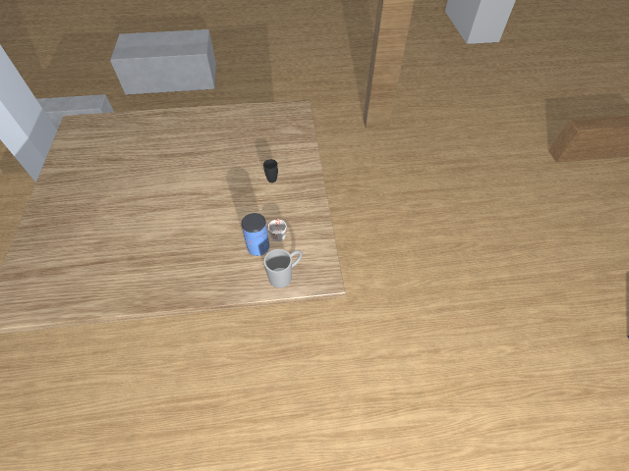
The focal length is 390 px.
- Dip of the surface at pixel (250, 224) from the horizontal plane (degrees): 1
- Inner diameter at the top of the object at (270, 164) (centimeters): 4
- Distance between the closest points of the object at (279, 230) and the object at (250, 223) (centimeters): 1
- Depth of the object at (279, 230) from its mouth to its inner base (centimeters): 4
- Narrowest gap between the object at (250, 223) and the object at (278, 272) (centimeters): 5
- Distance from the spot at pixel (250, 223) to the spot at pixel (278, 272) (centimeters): 16
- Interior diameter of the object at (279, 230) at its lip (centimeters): 5
